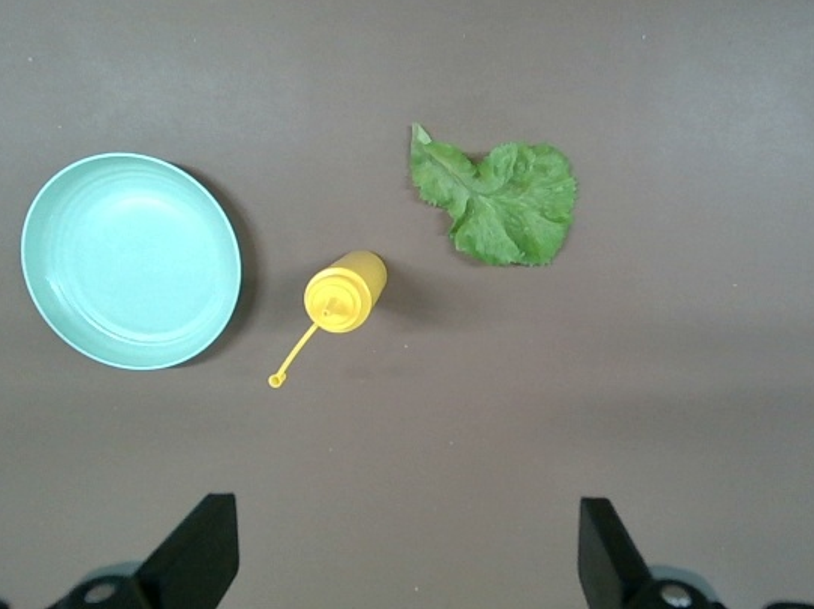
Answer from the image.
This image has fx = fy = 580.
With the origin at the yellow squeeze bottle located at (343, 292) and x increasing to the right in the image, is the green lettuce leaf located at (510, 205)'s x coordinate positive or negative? Positive.
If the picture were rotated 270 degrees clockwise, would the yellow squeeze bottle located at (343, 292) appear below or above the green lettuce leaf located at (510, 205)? Below.
